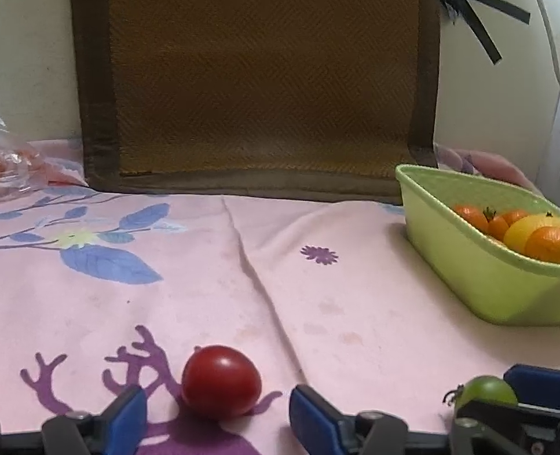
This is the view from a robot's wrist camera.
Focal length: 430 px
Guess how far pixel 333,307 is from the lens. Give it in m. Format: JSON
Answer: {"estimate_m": 0.240}
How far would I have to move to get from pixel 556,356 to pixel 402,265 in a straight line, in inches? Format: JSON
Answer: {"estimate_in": 5.1}
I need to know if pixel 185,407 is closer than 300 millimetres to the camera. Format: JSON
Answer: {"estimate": true}
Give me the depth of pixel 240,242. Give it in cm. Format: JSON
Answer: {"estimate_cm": 29.3}
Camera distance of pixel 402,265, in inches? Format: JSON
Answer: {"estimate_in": 11.8}
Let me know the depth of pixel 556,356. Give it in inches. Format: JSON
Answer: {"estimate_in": 9.0}
